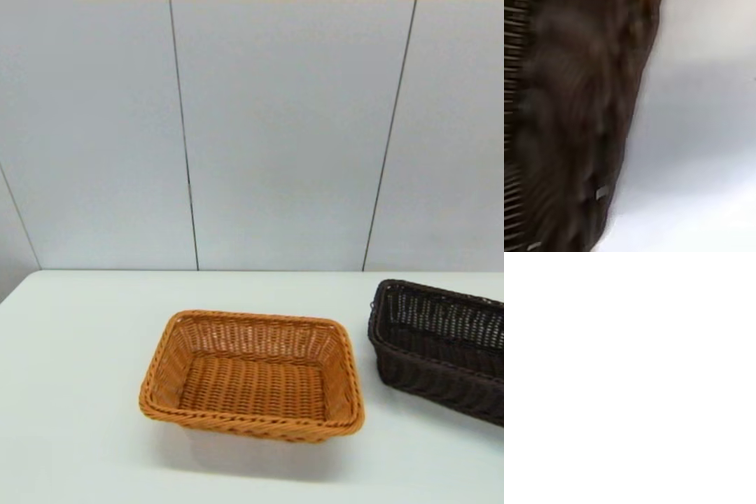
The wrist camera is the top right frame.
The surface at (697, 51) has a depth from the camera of 11 inches.
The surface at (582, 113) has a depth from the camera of 7 inches.
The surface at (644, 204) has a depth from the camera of 12 inches.
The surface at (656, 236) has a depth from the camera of 12 inches.
